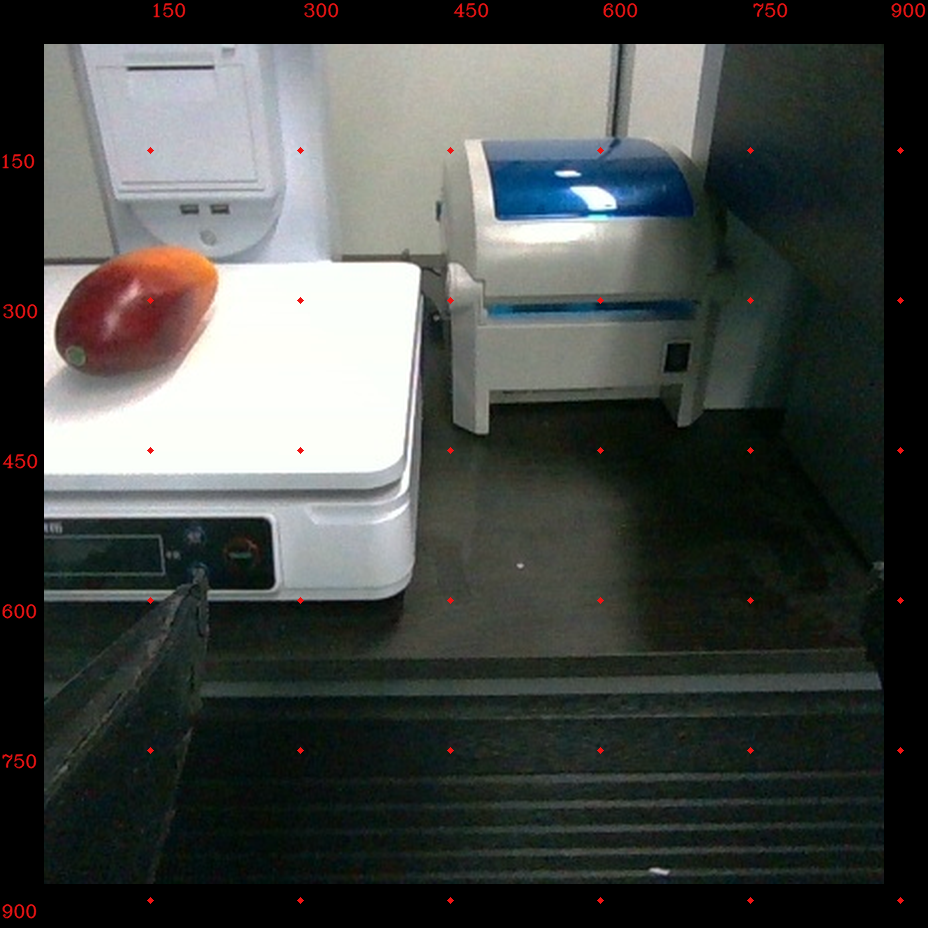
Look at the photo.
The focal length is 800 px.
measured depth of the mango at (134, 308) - 0.407 meters.
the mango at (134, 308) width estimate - 0.087 meters.
